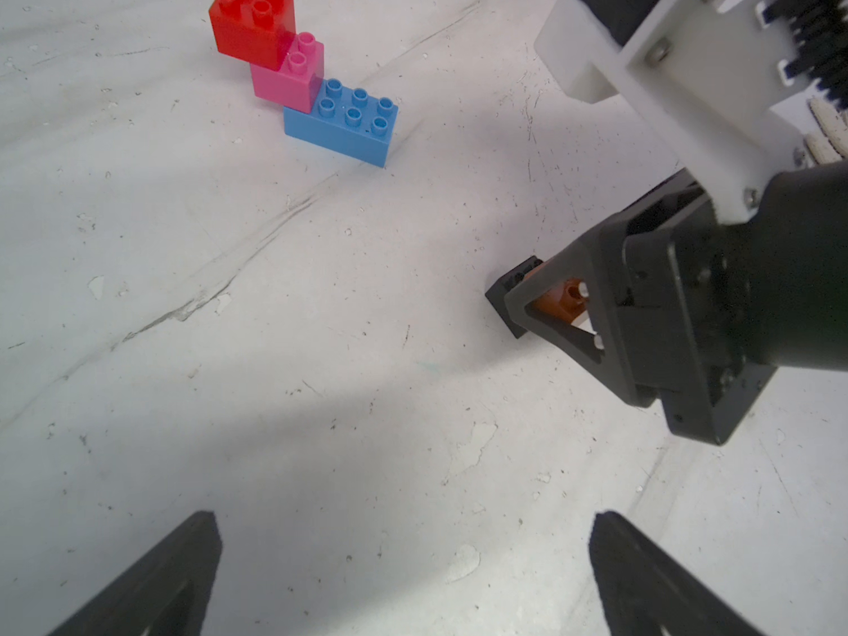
- relative position of the pink brick seen at (289, 86) wrt fingertips in gripper coords
Options: 6.5 centimetres to the right, 10.1 centimetres up, 17.3 centimetres forward | 6.5 centimetres to the left, 10.1 centimetres up, 17.3 centimetres forward | 6.5 centimetres to the left, 10.1 centimetres down, 17.3 centimetres forward | 6.5 centimetres to the right, 10.1 centimetres down, 17.3 centimetres forward
- 6.5 centimetres to the left, 10.1 centimetres up, 17.3 centimetres forward
